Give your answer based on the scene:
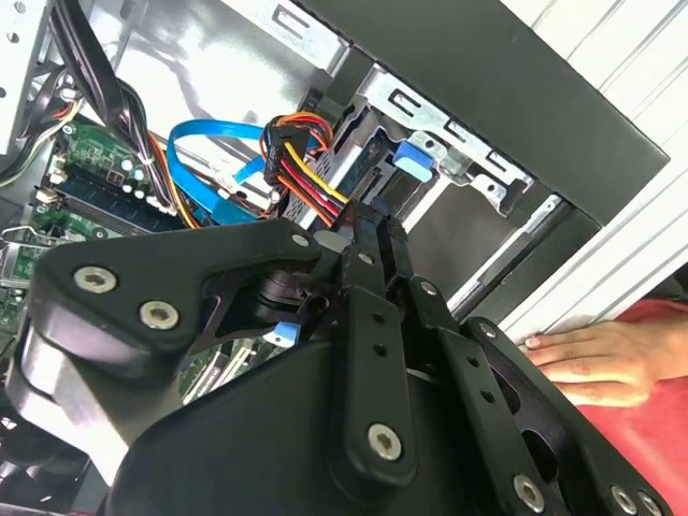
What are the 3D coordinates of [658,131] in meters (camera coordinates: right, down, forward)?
(0.263, -0.102, 0.350)

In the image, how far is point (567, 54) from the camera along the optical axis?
313 mm

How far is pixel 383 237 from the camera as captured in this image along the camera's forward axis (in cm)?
15.5

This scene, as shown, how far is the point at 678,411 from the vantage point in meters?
0.56

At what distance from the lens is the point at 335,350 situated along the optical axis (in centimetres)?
8.8

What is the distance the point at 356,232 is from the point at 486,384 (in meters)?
0.07

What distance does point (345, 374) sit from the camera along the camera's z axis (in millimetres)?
76

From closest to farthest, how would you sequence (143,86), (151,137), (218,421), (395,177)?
1. (218,421)
2. (395,177)
3. (151,137)
4. (143,86)

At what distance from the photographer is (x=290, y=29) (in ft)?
0.45

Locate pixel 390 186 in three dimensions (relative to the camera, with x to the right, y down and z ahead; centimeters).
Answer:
(2.1, -3.0, 18.8)

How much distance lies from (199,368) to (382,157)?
0.25 meters

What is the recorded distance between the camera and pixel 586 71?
32.0 centimetres

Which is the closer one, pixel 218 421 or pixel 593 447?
pixel 218 421

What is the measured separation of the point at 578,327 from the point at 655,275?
0.09 m

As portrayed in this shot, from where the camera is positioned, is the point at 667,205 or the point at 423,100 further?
the point at 667,205

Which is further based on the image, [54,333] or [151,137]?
[151,137]

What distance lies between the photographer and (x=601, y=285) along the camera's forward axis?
43.8 cm

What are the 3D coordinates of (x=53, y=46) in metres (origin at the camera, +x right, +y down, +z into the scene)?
(-0.154, -0.111, 0.224)

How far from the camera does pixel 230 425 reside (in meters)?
0.07

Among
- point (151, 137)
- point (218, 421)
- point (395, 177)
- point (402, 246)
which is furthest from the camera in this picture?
point (151, 137)

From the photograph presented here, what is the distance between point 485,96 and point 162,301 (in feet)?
0.42

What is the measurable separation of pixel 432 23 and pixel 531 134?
0.06m

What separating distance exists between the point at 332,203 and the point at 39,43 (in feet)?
0.38
